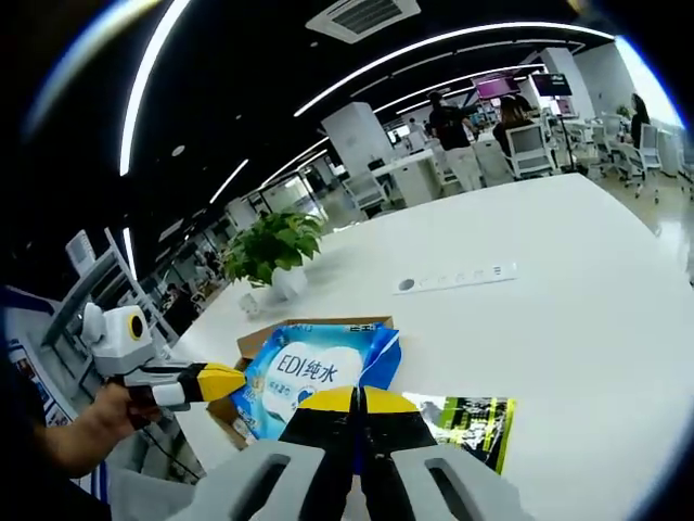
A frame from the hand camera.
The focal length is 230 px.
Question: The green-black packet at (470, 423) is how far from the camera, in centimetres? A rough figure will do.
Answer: 22

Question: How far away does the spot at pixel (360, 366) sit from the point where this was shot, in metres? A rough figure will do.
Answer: 0.14

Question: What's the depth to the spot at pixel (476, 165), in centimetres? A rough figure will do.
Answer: 219

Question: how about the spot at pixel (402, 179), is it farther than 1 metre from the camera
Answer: Yes

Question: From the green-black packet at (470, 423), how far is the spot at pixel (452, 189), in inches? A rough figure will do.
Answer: 128

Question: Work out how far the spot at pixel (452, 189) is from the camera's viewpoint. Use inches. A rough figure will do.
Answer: 113

